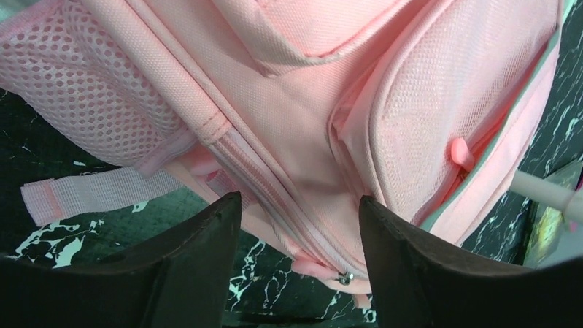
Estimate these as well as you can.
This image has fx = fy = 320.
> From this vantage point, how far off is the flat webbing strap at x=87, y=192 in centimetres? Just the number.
19.0
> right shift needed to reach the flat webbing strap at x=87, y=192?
no
